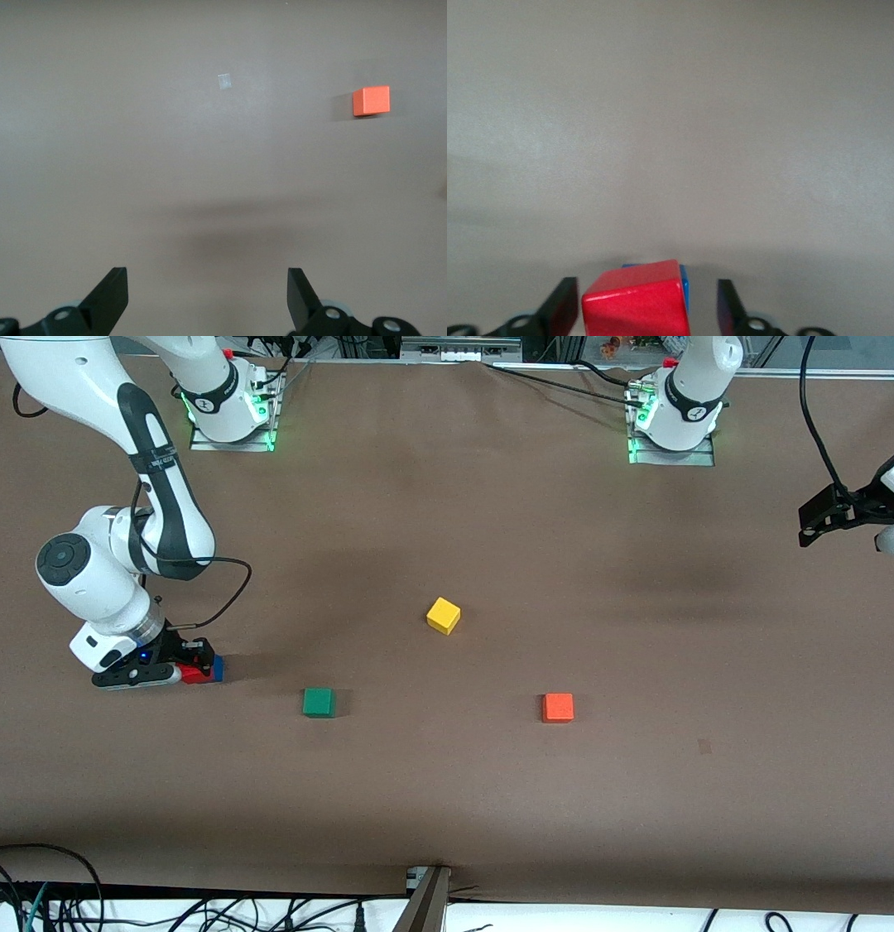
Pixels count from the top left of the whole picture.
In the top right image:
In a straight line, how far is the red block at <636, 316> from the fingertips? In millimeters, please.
26 millimetres.
